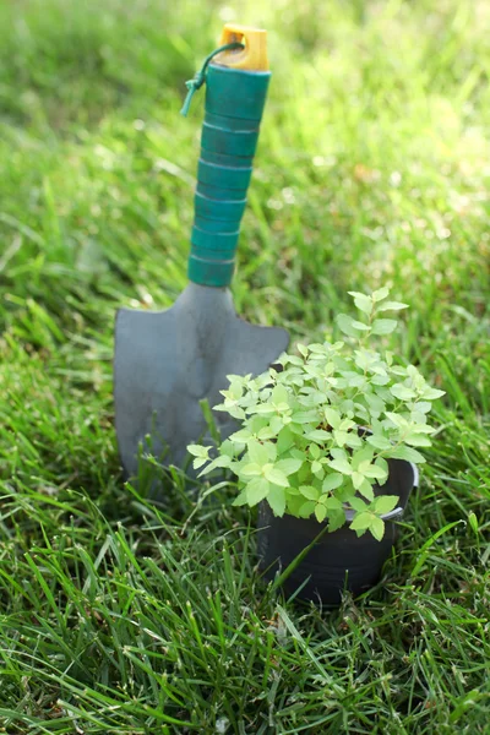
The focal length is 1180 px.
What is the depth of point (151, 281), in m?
0.810
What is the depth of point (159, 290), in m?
0.765
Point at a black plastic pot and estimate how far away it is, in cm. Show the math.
Position in the image: (332, 548)
Opposite edges: (266, 577), (417, 484)
Size in pixels = √((417 − 266)² + (577 − 484)²) = 177 px
Actual size ≈ 8.3 cm
Distance from the camera = focal length × actual size ÷ size in pixels = 1180 × 8.3 ÷ 177 = 55.3 cm
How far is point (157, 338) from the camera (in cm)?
65.7
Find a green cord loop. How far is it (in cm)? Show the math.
Position in the image: (202, 75)
Opposite edges: (180, 113), (233, 42)
Size in pixels = √((233 − 180)² + (113 − 42)²) = 89 px
Actual size ≈ 4.6 cm
Distance from the camera = focal length × actual size ÷ size in pixels = 1180 × 4.6 ÷ 89 = 61.0 cm
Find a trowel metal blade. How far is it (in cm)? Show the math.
Position in the image: (183, 371)
Opposite edges: (119, 450), (234, 310)
Size in pixels = √((234 − 119)² + (450 − 310)²) = 181 px
Actual size ≈ 10.0 cm
Distance from the camera = focal length × actual size ÷ size in pixels = 1180 × 10.0 ÷ 181 = 65.2 cm
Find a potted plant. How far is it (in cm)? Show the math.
Position in the image: (328, 452)
Opposite edges: (301, 597), (358, 293)
Size in pixels = √((358 − 301)² + (597 − 293)²) = 309 px
Actual size ≈ 14.1 cm
Distance from the camera = focal length × actual size ÷ size in pixels = 1180 × 14.1 ÷ 309 = 53.8 cm
